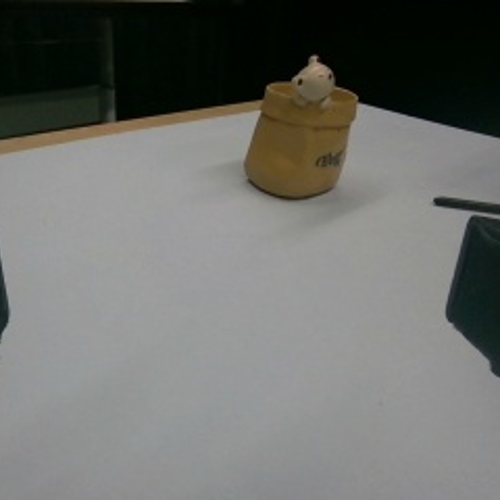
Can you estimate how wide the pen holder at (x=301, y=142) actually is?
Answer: 6.9 centimeters
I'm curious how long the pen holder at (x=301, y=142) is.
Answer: 10.1 centimeters
